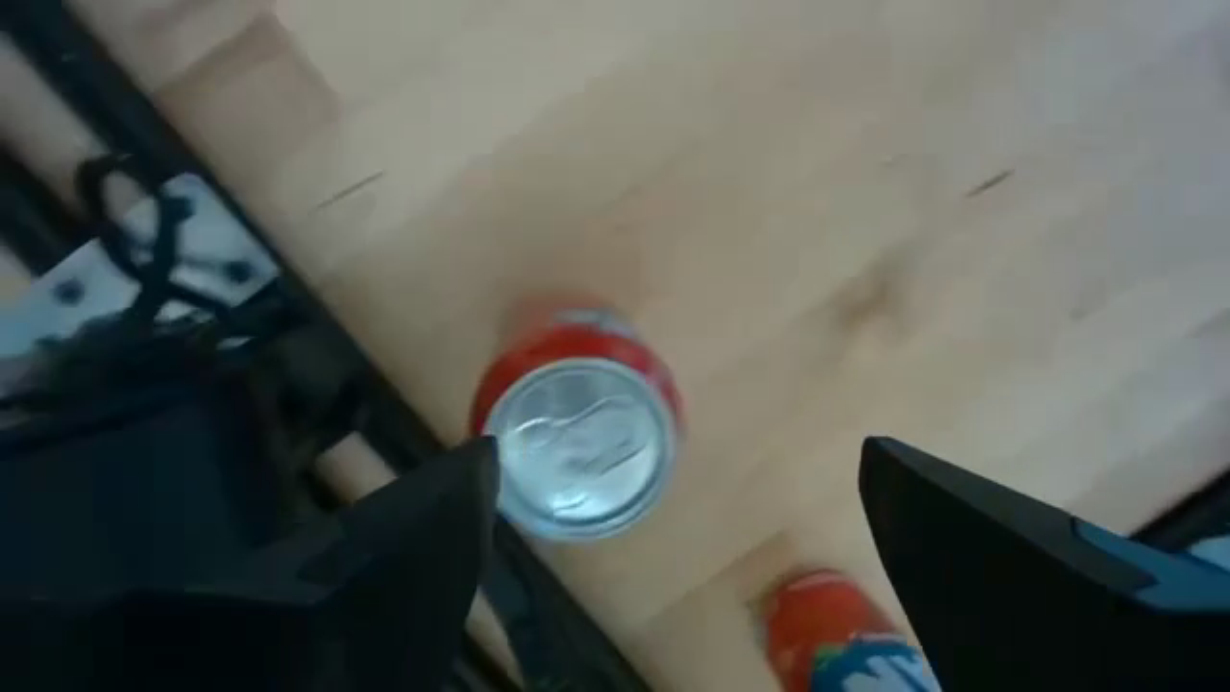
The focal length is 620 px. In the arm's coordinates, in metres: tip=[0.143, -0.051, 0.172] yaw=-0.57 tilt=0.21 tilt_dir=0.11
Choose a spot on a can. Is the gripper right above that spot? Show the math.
Can: at (573, 406)
Spot straight below the gripper: (615, 364)
Gap right in the picture: about -0.012 m
Gap up in the picture: about -0.013 m
Picture right, in the arm's axes = (cos(yaw), sin(yaw)) = (cos(-0.57), sin(-0.57)) = (0.842, -0.540)
Picture up, in the arm's axes = (-sin(yaw), cos(yaw)) = (0.540, 0.842)
Move = gap right * picture right + gap up * picture up = -0.012 * (0.842, -0.540) + (-0.013) * (0.540, 0.842) = (-0.017, -0.004) m
Target = tip + move = (0.143, -0.051) + (-0.017, -0.004) = (0.126, -0.055) m
Length of the move = sqrt((-0.017)^2 + (-0.004)^2) = 0.017 m
Lined up (within 0.02 m)? 0.017 < 0.02, so yes
